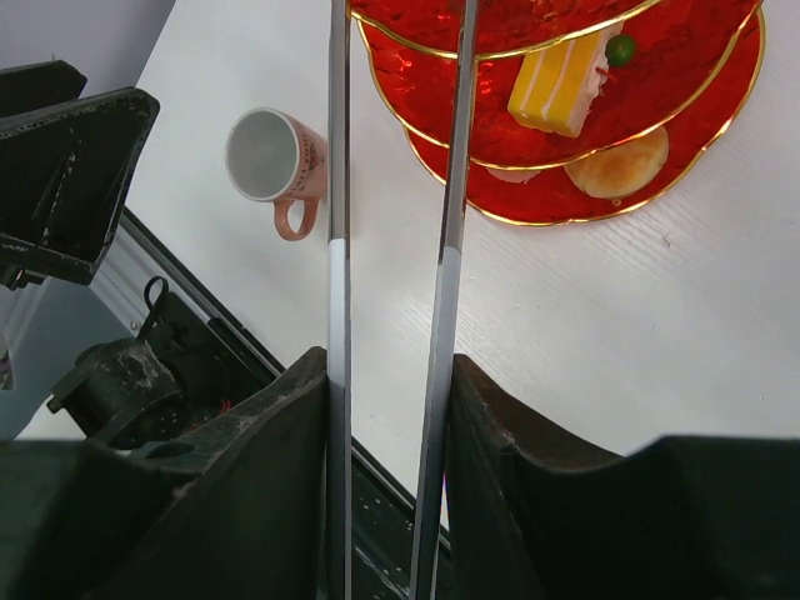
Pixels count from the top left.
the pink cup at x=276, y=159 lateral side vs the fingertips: Left
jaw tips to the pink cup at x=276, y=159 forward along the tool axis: 262 mm
